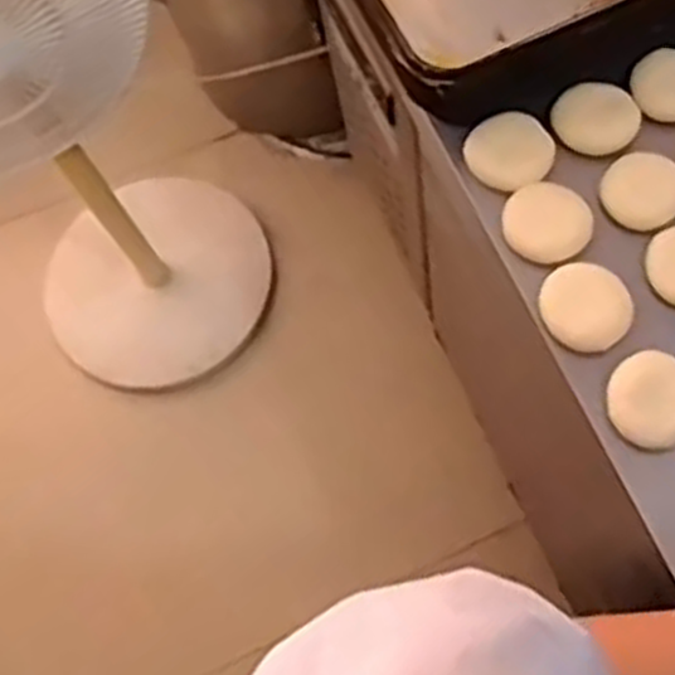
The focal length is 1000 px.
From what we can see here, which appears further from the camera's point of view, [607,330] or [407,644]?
[607,330]

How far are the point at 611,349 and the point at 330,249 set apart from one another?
918mm

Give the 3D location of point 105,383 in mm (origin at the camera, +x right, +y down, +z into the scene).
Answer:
(-329, 61, 1495)

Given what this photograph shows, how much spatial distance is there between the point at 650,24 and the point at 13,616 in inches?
45.12

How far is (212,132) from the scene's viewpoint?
5.347 ft

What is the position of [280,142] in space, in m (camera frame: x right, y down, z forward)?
(-0.090, -0.313, 1.590)

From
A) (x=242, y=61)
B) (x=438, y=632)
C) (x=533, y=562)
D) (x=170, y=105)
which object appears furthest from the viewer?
(x=170, y=105)

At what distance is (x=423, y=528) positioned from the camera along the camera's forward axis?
4.305 ft

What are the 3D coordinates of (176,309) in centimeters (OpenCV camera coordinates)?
(-23.4, -4.6, 151.3)

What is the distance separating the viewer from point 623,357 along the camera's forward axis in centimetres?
68.9

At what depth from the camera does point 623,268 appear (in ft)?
2.324

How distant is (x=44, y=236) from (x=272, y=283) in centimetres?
36.8

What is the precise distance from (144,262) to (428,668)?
1.244 meters

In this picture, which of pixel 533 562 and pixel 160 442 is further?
pixel 160 442

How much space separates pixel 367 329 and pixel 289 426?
0.594 ft

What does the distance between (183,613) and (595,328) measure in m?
0.856

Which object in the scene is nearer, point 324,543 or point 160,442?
point 324,543

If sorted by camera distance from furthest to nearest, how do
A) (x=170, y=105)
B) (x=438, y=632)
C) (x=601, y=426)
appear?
(x=170, y=105), (x=601, y=426), (x=438, y=632)

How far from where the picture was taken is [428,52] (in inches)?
29.38

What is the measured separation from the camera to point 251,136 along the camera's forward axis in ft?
5.313

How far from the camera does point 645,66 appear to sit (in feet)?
2.468

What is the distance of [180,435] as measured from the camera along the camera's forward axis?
1539 millimetres

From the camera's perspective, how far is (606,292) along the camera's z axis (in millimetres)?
695
